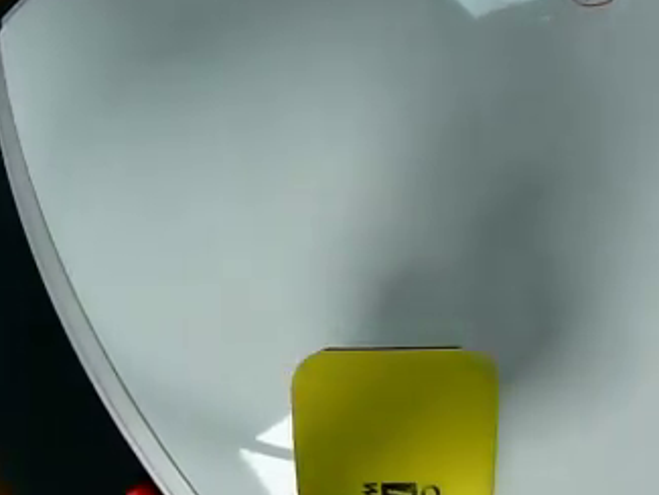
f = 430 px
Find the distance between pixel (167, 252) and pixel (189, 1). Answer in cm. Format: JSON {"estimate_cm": 15.7}
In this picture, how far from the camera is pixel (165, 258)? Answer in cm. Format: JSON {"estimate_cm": 19.3}
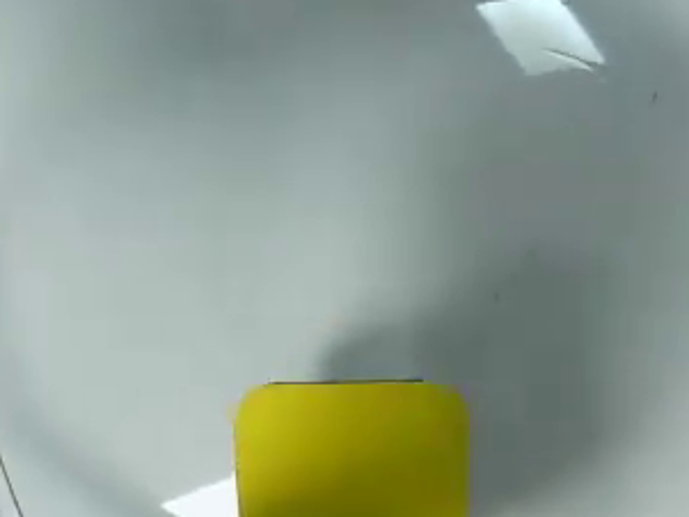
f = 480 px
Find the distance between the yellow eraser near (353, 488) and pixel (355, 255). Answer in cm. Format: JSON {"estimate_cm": 9.4}
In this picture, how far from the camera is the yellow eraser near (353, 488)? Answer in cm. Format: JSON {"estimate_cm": 8.4}
